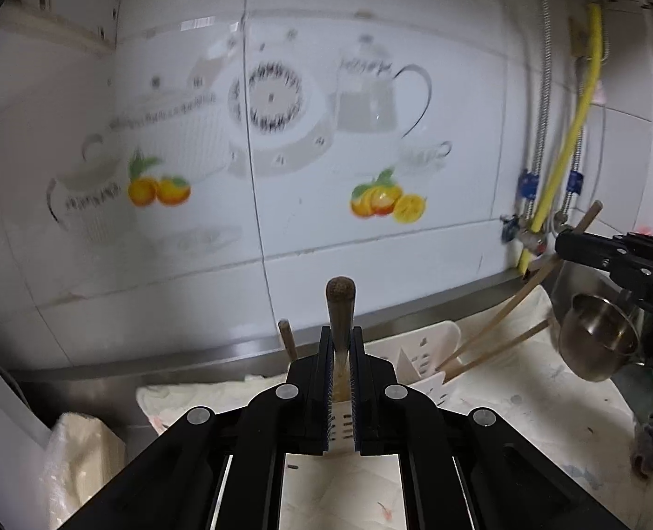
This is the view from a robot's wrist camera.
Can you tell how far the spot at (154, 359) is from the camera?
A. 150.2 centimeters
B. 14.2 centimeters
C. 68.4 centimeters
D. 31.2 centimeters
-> D
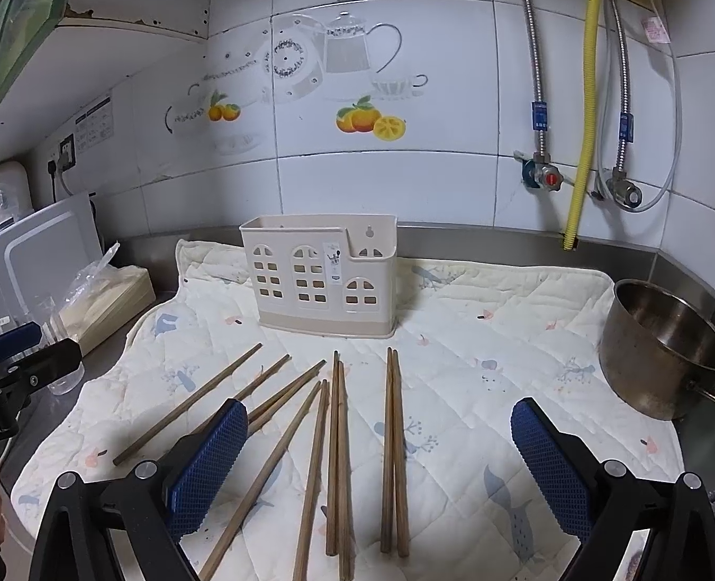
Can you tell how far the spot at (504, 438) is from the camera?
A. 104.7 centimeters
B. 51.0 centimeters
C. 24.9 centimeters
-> C
